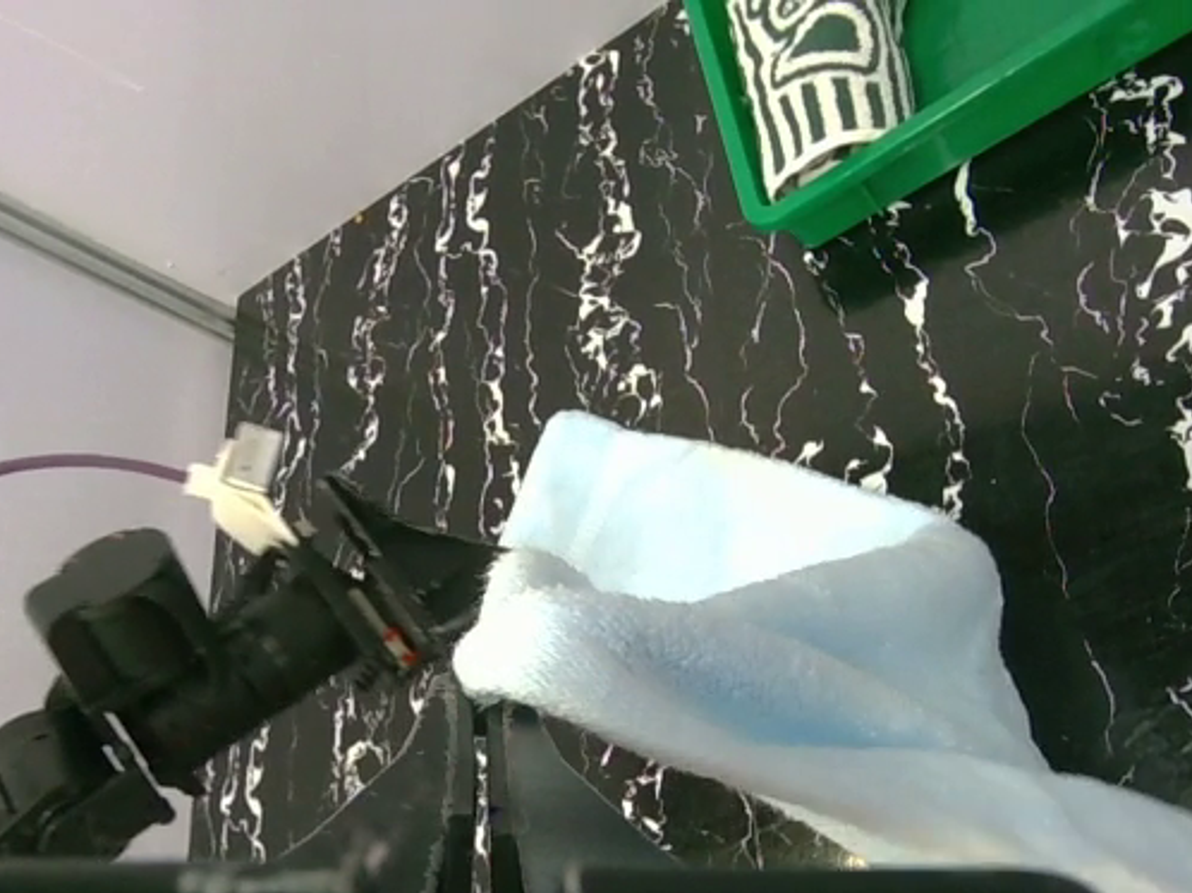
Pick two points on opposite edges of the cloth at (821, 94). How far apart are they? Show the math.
True span ≈ 8.9 cm
Opposite edges: (749, 100), (909, 88)
Apparent span = √((909 - 749)² + (100 - 88)²) = 160 px
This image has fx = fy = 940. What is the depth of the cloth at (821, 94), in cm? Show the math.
Depth = focal length · true span / apparent span = 940 · 8.9 / 160 = 52.3 cm
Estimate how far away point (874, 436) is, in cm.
53.4
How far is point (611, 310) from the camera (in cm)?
69.1
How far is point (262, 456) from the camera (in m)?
0.497
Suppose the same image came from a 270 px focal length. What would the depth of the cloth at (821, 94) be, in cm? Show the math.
Depth = focal length · true span / apparent span = 270 · 8.9 / 160 = 15.0 cm
